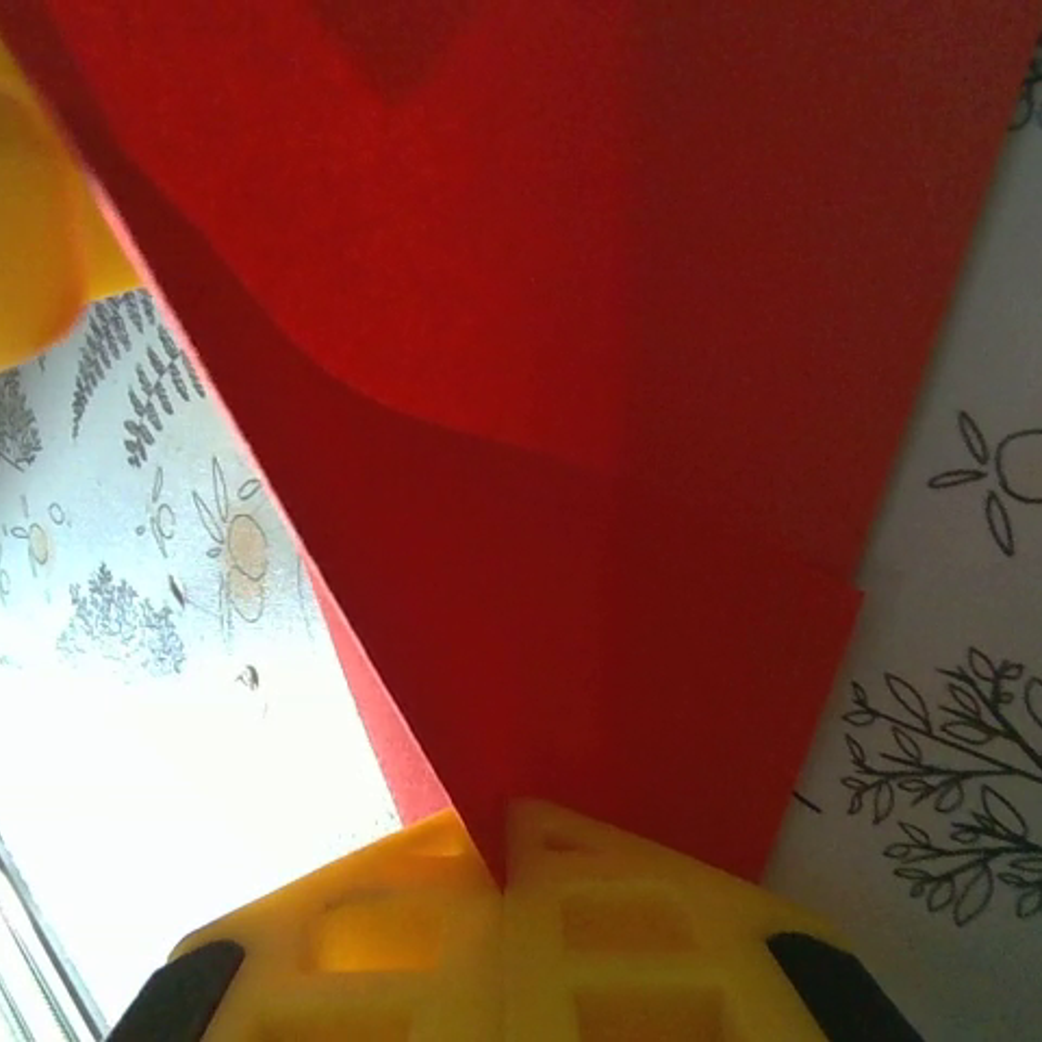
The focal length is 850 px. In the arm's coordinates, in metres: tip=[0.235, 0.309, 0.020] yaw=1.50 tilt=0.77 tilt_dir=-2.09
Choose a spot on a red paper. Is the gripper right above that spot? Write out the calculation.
Red paper: at (556, 294)
Spot straight below the gripper: (550, 814)
Error right in the picture ≈ 0.008 m
Error up in the picture ≈ 0.058 m
Picture right, in the arm's axes = (cos(yaw), sin(yaw)) = (cos(1.50), sin(1.50)) = (0.071, 0.997)
Picture up, in the arm's axes = (-sin(yaw), cos(yaw)) = (-0.997, 0.071)
Move = error right · picture right + error up · picture up = 0.008 · (0.071, 0.997) + 0.058 · (-0.997, 0.071) = (-0.057, 0.012) m
Goal = tip + move = (0.235, 0.309) + (-0.057, 0.012) = (0.178, 0.321) m
Length of the move = √((-0.057)² + 0.012²) = 0.058 m
Lined up (within 0.02 m)? 0.058 ≥ 0.02, so no
